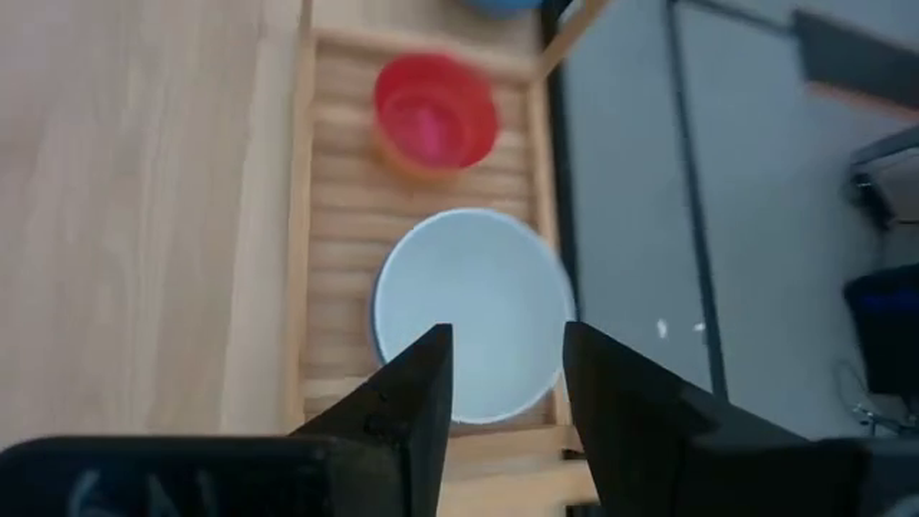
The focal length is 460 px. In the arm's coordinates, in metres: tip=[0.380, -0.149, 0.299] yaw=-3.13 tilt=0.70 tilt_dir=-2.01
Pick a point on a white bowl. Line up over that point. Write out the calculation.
White bowl: pixel (474, 275)
Where the gripper would land: (349, 372)
Gap right in the image ~ 0.075 m
Gap up in the image ~ 0.068 m
Image right, in the arm's axes = (cos(yaw), sin(yaw)) = (cos(-3.13), sin(-3.13)) = (-1.000, -0.012)
Image up, in the arm's axes = (-sin(yaw), cos(yaw)) = (0.012, -1.000)
Move = gap right * image right + gap up * image up = 0.075 * (-1.000, -0.012) + 0.068 * (0.012, -1.000) = (-0.074, -0.069) m
New position = tip + move = (0.380, -0.149) + (-0.074, -0.069) = (0.306, -0.218) m
Length of the move = sqrt((-0.074)**2 + (-0.069)**2) = 0.101 m
Lined up to begin with (within 0.02 m)? 0.101 >= 0.02, so no
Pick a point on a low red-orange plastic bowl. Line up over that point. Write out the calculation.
Low red-orange plastic bowl: pixel (432, 92)
Where the gripper would land: (349, 372)
Gap right in the image ~ 0.061 m
Gap up in the image ~ 0.267 m
Image right, in the arm's axes = (cos(yaw), sin(yaw)) = (cos(-3.13), sin(-3.13)) = (-1.000, -0.012)
Image up, in the arm's axes = (-sin(yaw), cos(yaw)) = (0.012, -1.000)
Move = gap right * image right + gap up * image up = 0.061 * (-1.000, -0.012) + 0.267 * (0.012, -1.000) = (-0.058, -0.268) m
New position = tip + move = (0.380, -0.149) + (-0.058, -0.268) = (0.322, -0.417) m
Length of the move = sqrt((-0.058)**2 + (-0.268)**2) = 0.274 m
Lined up to begin with (within 0.02 m)? 0.274 >= 0.02, so no
